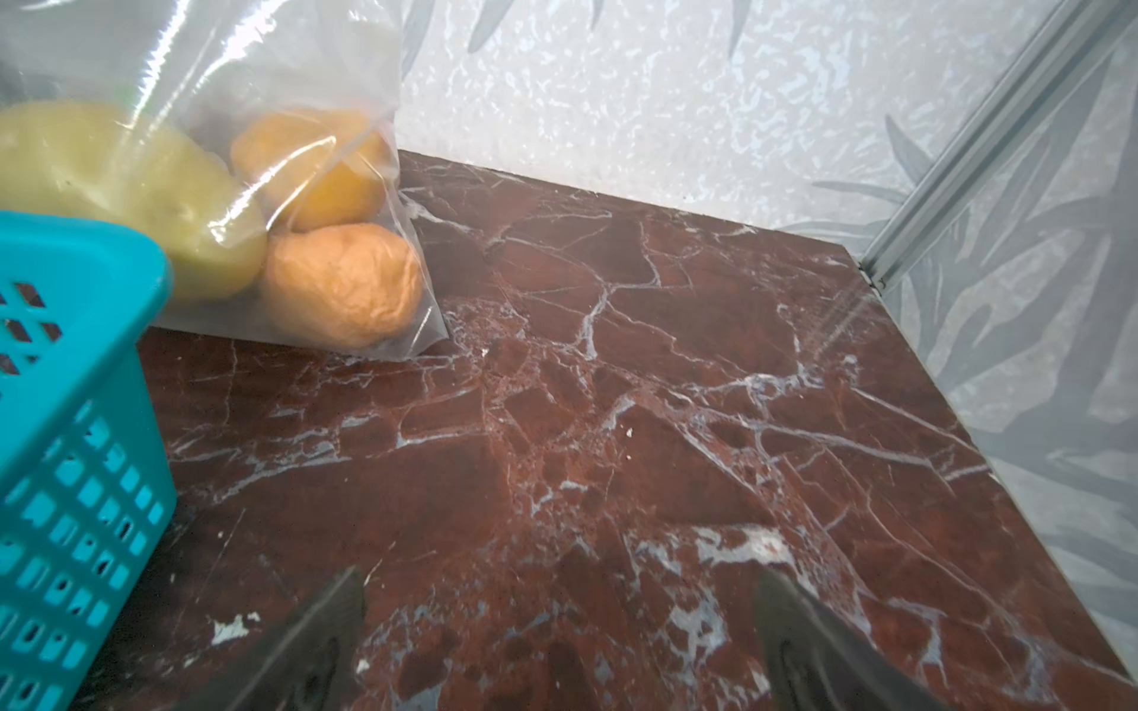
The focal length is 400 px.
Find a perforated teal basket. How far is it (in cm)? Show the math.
Pixel: (85, 275)
Edge pixels: (87, 221), (87, 669)
Apparent span = 669 − 221 = 448 px
True span ≈ 13.8 cm
Depth = focal length × true span ÷ apparent span = 400 × 13.8 ÷ 448 = 12.3 cm
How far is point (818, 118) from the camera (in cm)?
38.5
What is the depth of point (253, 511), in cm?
17.8
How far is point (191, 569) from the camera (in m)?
0.161
